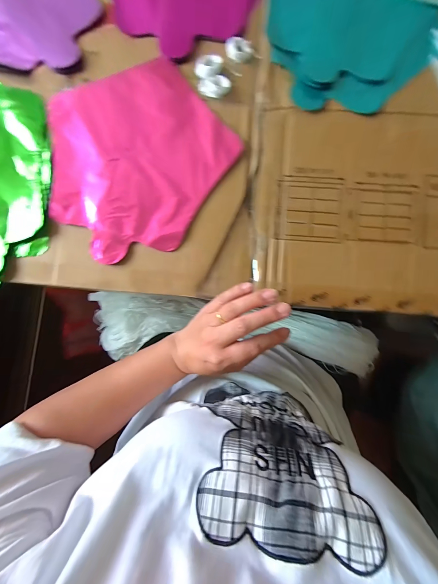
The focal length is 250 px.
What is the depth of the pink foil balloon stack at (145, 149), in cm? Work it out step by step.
Edges: (159, 58), (159, 250)
Real span ≈ 24.3 cm
Span in pixels = 250 - 58 = 192 px
Depth = focal length · real span / span in pixels = 250 · 24.3 / 192 = 31.6 cm
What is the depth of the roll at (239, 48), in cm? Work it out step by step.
Edges: (224, 50), (254, 50)
Real span ≈ 3.7 cm
Span in pixels = 254 - 224 = 30 px
Depth = focal length · real span / span in pixels = 250 · 3.7 / 30 = 30.8 cm
